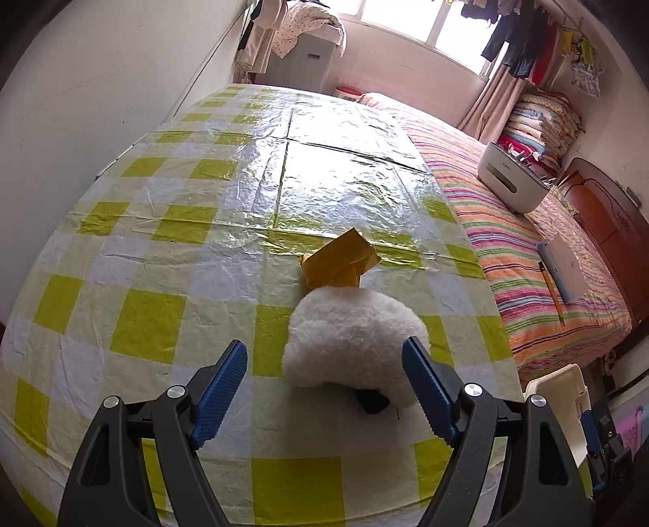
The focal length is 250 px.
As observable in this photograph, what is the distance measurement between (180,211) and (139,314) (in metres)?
0.121

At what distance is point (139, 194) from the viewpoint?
222 millimetres

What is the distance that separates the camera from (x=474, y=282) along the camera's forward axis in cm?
27.0

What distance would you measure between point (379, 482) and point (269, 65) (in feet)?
6.777

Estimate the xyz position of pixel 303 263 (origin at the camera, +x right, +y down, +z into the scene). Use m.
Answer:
(-0.016, -0.009, 0.189)

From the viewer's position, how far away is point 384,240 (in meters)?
0.269

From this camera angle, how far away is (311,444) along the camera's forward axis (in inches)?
5.14

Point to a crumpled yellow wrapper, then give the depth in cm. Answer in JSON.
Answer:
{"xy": [341, 264], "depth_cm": 16.7}

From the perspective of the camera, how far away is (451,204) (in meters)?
0.428

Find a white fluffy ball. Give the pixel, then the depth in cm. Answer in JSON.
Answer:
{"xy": [353, 341], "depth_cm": 13.3}

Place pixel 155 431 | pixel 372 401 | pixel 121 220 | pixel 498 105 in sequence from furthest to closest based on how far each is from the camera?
pixel 498 105, pixel 121 220, pixel 372 401, pixel 155 431

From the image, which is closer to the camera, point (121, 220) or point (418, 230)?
point (121, 220)

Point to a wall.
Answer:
(81, 122)

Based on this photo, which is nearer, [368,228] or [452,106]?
[368,228]

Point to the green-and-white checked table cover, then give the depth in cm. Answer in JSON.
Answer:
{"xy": [162, 227], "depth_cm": 20.4}

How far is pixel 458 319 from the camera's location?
22.6cm

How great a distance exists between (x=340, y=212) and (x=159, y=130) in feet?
1.263

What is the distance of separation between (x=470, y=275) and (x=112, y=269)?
1.277 feet

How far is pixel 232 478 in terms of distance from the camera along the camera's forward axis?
0.104m

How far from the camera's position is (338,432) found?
0.456ft

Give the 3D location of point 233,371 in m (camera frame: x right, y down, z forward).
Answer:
(-0.039, 0.041, 0.096)
